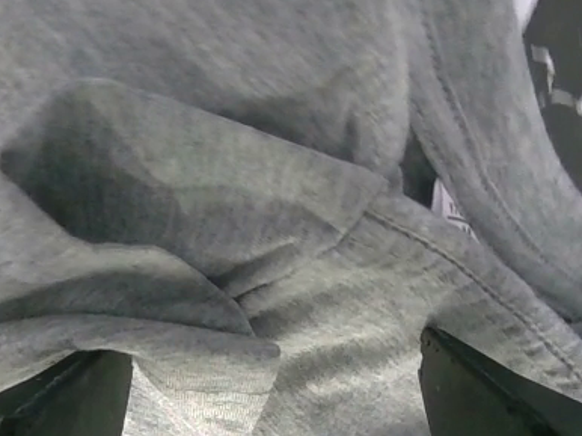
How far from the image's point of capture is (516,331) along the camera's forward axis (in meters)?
0.14

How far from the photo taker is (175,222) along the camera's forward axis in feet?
0.41

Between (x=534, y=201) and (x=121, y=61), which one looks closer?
(x=121, y=61)

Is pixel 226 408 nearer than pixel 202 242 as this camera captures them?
No

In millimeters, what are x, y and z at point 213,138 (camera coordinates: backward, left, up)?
(-115, 15, 15)

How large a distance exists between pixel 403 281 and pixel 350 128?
37 millimetres

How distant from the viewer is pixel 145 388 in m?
0.15

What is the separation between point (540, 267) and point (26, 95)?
118mm

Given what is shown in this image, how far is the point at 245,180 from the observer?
0.12m

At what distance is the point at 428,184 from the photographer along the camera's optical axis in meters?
0.13

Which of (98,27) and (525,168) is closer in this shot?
(98,27)

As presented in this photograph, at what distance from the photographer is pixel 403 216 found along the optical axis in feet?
0.41

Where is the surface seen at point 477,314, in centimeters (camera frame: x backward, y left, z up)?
(-13.6, -4.3, -2.2)

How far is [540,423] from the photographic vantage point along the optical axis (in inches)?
3.35

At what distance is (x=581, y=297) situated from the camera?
0.14 m

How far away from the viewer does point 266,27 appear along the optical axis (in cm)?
10.9

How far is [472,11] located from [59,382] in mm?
102

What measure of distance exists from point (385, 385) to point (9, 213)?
0.322ft

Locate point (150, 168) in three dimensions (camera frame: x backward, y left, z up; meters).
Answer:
(-0.118, 0.028, 0.010)

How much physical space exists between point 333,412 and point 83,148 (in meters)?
0.09

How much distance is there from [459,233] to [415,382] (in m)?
0.05
